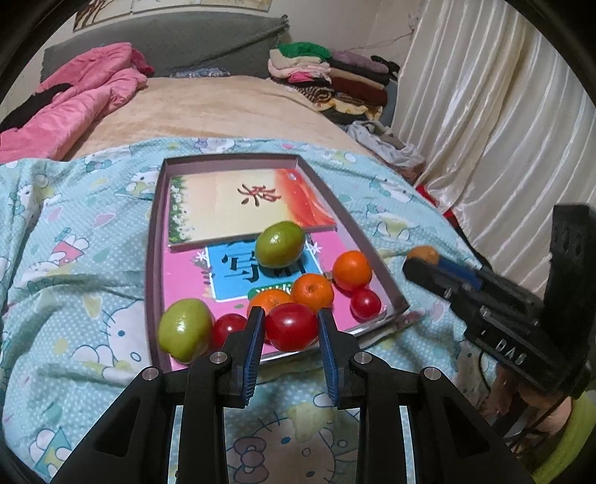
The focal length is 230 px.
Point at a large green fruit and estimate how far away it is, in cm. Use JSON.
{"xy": [279, 244], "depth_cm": 21.0}
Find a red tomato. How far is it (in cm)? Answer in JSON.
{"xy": [291, 327], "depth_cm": 11.3}
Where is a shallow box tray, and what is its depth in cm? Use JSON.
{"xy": [154, 238], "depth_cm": 20.3}
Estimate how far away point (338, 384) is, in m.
0.07
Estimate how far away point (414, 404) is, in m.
0.06
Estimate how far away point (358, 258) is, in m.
0.22
